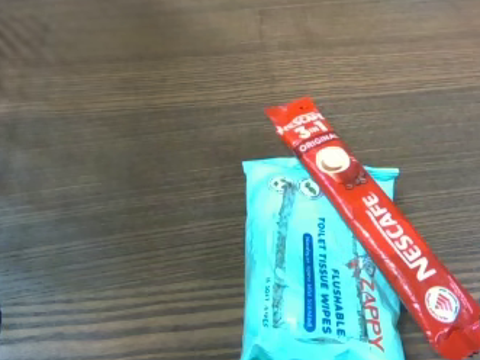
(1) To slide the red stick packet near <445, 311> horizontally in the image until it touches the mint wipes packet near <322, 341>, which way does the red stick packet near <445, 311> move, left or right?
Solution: Left
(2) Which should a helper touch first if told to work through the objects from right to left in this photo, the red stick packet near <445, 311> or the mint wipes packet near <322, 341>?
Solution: The red stick packet
